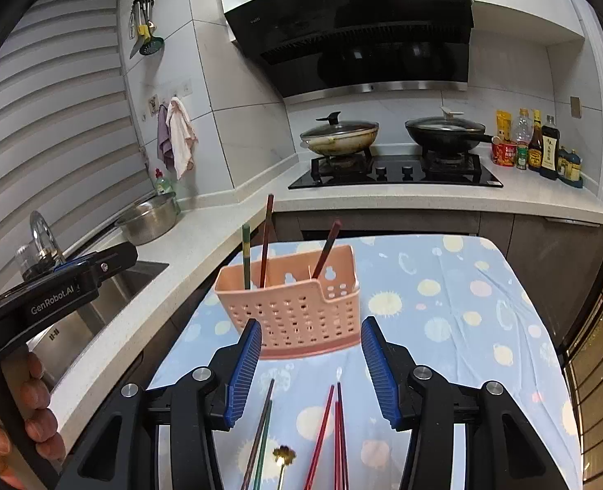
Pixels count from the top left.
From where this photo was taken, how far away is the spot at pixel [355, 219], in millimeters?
774 mm
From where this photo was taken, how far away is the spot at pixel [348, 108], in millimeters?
1113 mm
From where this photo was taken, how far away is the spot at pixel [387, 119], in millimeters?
1069 mm
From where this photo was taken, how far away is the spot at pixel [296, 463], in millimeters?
216 mm
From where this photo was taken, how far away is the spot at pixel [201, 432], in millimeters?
50 mm
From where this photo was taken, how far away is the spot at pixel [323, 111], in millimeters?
1165 mm
